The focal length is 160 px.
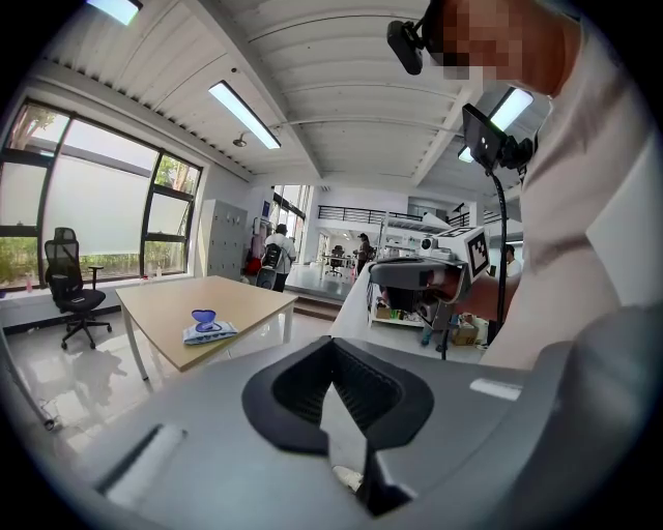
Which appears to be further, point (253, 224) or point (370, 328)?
point (253, 224)

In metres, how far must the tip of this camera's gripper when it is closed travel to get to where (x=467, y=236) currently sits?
0.210

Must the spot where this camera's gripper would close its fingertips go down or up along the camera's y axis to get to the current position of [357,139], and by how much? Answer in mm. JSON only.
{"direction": "up", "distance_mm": 1944}

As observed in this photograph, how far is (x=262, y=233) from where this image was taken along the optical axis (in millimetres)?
4157

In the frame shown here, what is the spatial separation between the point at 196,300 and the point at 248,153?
320.9cm

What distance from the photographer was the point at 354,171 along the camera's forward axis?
3091 mm

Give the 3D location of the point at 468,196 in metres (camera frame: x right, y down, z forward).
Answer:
(2.924, -1.368, 2.508)

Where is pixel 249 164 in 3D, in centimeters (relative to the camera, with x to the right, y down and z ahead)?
(-191.4, -229.7, 310.6)

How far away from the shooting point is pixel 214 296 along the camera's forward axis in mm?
978

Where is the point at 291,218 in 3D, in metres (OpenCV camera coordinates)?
(-1.250, -1.366, 4.902)

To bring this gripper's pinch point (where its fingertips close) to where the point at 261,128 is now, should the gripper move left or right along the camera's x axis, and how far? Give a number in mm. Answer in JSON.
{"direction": "left", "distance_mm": 854}

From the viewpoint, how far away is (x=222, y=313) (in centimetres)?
77.7

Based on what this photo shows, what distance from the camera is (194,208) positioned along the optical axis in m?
2.541

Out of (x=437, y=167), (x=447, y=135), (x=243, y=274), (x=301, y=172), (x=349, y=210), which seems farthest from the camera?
(x=349, y=210)

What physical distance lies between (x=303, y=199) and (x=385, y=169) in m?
2.970

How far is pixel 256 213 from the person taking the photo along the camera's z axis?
424.2cm

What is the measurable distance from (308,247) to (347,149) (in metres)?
3.218

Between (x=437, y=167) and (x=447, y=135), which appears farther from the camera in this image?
(x=437, y=167)

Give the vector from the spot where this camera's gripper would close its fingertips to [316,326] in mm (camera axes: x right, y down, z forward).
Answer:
(-232, 1029, 2333)

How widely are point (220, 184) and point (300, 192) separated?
2.565 meters

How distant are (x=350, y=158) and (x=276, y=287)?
2754mm

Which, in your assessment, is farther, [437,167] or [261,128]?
[437,167]

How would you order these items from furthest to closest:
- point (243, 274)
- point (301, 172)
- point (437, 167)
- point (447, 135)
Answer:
point (243, 274), point (301, 172), point (437, 167), point (447, 135)

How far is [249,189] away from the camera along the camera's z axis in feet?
12.402

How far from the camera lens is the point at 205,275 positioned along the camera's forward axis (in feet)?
8.204

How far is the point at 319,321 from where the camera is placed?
2.638 metres

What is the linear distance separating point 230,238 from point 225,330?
300.7 centimetres
